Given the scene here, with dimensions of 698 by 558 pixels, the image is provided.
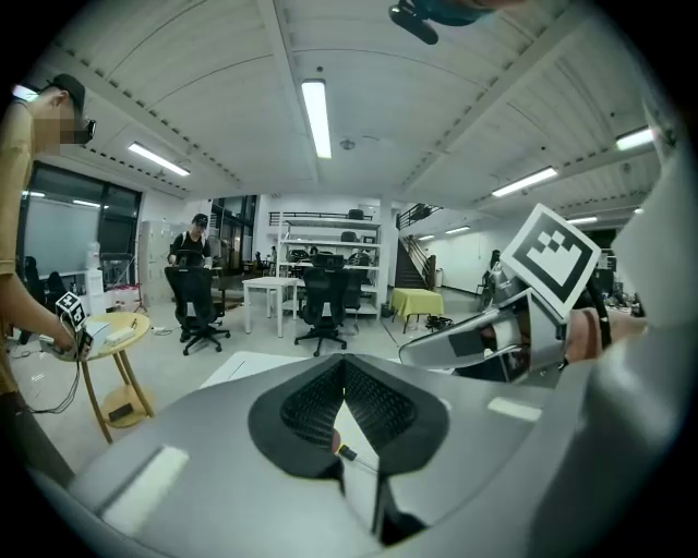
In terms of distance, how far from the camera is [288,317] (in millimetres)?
2961

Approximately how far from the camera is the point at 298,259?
312.6 cm

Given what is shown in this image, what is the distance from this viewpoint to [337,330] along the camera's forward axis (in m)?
2.395

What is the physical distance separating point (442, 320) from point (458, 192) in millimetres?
2987

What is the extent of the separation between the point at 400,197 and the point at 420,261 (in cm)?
307.9

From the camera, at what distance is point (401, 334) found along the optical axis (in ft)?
8.248

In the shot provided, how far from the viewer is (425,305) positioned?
244.7 centimetres

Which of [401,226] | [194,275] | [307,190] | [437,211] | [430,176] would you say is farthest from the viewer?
[401,226]

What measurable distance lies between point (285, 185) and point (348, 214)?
1759 millimetres

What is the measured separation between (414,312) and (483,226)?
13.966 ft

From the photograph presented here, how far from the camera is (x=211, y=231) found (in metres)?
4.846

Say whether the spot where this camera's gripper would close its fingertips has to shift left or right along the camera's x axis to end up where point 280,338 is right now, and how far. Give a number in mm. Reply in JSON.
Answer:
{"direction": "left", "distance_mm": 898}

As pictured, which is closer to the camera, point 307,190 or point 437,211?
point 307,190

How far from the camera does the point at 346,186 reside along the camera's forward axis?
11.475ft

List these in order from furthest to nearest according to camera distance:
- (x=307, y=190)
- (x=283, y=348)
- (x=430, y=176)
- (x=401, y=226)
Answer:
(x=401, y=226) → (x=307, y=190) → (x=430, y=176) → (x=283, y=348)

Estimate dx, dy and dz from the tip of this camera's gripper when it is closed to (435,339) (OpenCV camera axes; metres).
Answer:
(0.073, 0.003, 0.020)

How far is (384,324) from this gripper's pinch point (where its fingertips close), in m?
3.038

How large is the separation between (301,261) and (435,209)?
5.084 m

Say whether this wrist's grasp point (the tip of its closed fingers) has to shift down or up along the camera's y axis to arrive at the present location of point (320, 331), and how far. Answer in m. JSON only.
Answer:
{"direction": "down", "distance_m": 0.677}

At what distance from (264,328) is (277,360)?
2.318 metres

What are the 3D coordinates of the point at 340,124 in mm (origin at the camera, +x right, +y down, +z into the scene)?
(-46, -2036, 1750)

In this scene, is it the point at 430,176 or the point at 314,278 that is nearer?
the point at 314,278

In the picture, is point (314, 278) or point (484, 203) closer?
point (314, 278)

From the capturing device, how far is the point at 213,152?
6.639ft

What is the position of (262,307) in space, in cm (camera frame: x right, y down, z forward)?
(-180.1, 70.1, 337.4)

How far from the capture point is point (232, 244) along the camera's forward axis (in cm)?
532.1

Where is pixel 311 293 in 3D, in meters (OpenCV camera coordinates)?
(-0.356, 0.191, 1.753)
